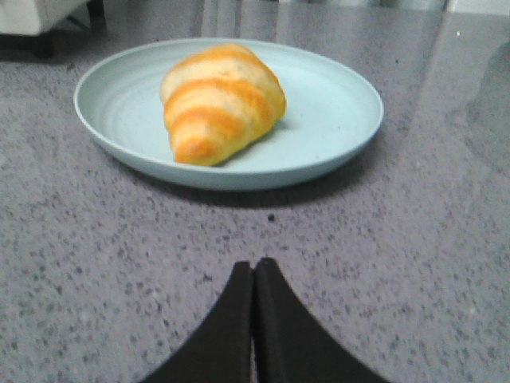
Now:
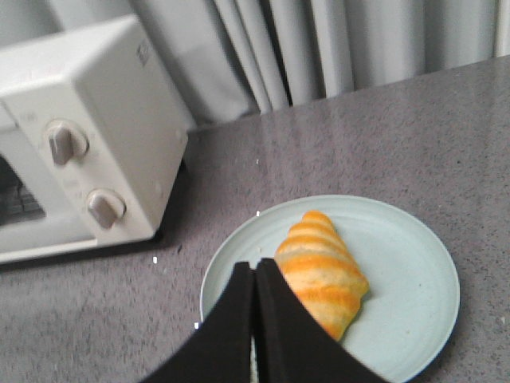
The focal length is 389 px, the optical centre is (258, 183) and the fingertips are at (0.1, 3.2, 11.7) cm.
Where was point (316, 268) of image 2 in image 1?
[232, 58]
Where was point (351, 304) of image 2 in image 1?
[263, 112]
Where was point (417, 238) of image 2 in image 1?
[347, 91]
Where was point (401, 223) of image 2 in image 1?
[333, 76]
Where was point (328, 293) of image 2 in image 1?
[240, 88]
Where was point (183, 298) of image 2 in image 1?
[59, 102]
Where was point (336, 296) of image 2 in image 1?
[249, 94]
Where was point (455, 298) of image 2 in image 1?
[372, 128]
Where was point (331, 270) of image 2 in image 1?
[249, 65]
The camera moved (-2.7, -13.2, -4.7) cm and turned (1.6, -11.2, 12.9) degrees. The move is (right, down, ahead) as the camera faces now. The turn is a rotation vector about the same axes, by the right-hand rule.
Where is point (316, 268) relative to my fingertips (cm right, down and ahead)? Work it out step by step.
Same point in image 1: (232, 58)
Lens distortion: small
Corrected for the turn = (232, 58) rotated by (-1.6, 11.2, -12.9) degrees = (282, 70)
Parallax in y = 70 - 268 = -198 px
Pixels from centre = 70 - 183 = -113 px
Depth = (focal length * move down - pixels from centre * move ahead) / parallax = (389 * (-13.2) - (-113) * (-4.7)) / (-198) = (-5134.8 - 531.1) / (-198) = -5665.9 / (-198) = 28.6 cm
Right of the camera = (x - centre x) * depth / focal length = (316 - 258) * 28.6 / 389 = 4.3 cm
Down from the camera = (y - centre y) * depth / focal length = (268 - 183) * 28.6 / 389 = 6.2 cm
From the fingertips = (right, down, depth) - fingertips = (4.3, 6.2, 28.6) - (0.1, 3.2, 11.7) = (4.2, 3.0, 16.9) cm
Between the fingers? no
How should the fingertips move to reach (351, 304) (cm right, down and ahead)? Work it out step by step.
Same point in image 1: (263, 112)
Lens distortion: small
Corrected for the turn = (263, 112) rotated by (-1.6, 11.2, -12.9) degrees = (324, 114)
Parallax in y = 114 - 304 = -190 px
Pixels from centre = 114 - 183 = -69 px
Depth = (focal length * move down - pixels from centre * move ahead) / parallax = (389 * (-13.2) - (-69) * (-4.7)) / (-190) = (-5134.8 - 324.3) / (-190) = -5459.1 / (-190) = 28.7 cm
Right of the camera = (x - centre x) * depth / focal length = (351 - 258) * 28.7 / 389 = 6.9 cm
Down from the camera = (y - centre y) * depth / focal length = (304 - 183) * 28.7 / 389 = 8.9 cm
From the fingertips = (right, down, depth) - fingertips = (6.9, 8.9, 28.7) - (0.1, 3.2, 11.7) = (6.8, 5.7, 17.0) cm
Between the fingers? no
